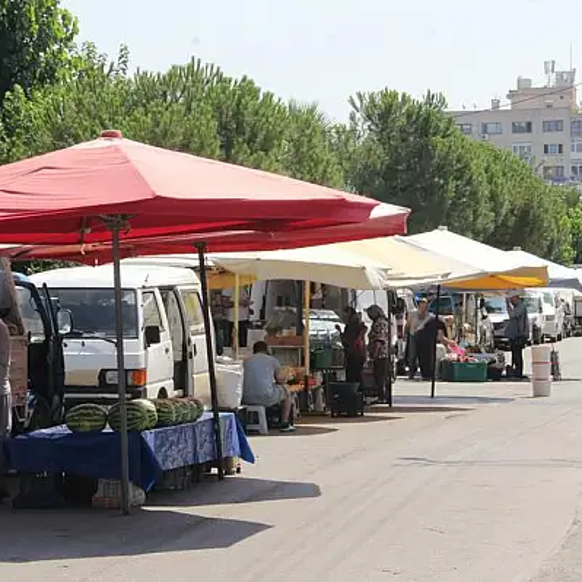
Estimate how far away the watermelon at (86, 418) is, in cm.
1348.4
